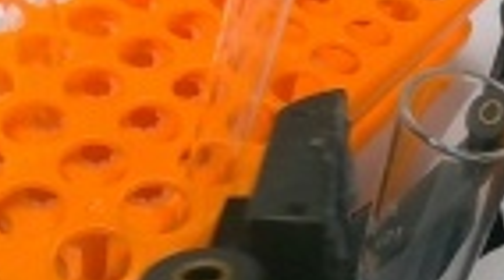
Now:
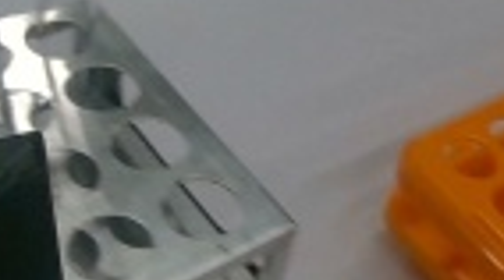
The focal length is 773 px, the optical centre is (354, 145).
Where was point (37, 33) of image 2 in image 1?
out of view
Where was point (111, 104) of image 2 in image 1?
out of view
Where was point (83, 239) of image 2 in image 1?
out of view
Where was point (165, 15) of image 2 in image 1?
out of view
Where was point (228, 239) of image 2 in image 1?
out of view
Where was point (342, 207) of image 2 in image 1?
out of view
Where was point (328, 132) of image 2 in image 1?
out of view
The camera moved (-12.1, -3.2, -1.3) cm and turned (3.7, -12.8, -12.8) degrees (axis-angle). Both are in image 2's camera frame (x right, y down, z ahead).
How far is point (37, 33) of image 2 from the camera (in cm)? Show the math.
Same point in image 1: out of view, so can't triangulate
Depth by eye ≈ 21.1 cm
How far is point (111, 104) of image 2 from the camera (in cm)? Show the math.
Same point in image 1: out of view, so can't triangulate
Depth by eye ≈ 19.9 cm
